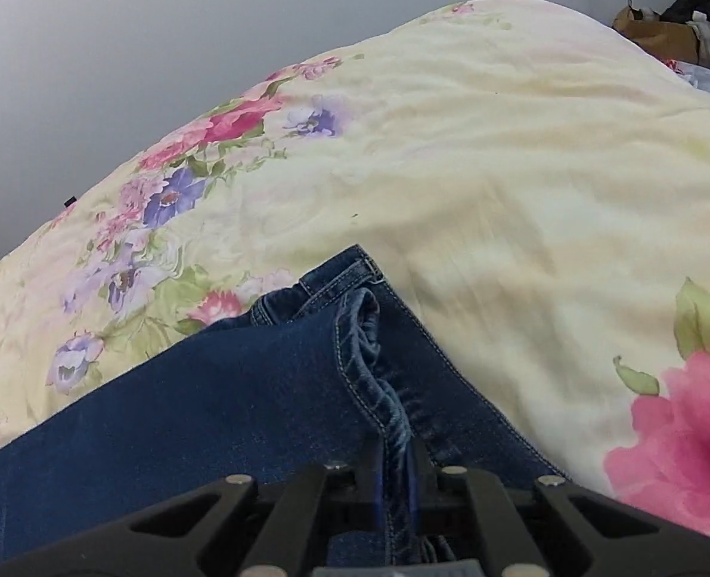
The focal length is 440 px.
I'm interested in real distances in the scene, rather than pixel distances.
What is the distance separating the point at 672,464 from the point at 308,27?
1.69 m

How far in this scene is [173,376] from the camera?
0.24 m

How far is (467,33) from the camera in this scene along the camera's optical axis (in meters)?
0.47

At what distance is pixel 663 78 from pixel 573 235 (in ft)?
0.81

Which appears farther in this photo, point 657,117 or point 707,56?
point 707,56

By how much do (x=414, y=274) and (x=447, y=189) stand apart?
0.06m

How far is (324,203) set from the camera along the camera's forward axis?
33.2 cm

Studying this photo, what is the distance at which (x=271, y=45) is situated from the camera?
4.826 feet

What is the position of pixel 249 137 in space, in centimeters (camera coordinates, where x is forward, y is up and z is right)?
(51.4, 18.5, -13.0)

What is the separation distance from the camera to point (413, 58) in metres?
0.48

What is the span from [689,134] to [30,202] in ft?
7.81

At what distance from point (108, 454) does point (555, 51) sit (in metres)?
0.52

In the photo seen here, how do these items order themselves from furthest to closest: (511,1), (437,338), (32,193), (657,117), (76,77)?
(32,193), (76,77), (511,1), (657,117), (437,338)

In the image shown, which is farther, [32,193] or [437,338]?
[32,193]

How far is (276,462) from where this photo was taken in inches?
7.16

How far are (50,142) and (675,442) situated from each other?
2.19m

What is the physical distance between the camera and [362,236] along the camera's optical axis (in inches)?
11.38

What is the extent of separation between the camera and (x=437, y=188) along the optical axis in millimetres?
284

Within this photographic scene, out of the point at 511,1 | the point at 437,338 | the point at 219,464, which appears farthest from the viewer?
the point at 511,1

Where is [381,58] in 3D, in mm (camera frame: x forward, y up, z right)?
(514, 294, 27)

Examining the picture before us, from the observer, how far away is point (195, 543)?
0.06m

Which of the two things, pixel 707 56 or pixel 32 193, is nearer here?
pixel 707 56

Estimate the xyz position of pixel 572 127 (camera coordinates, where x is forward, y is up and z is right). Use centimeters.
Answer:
(29.0, 12.5, 15.8)
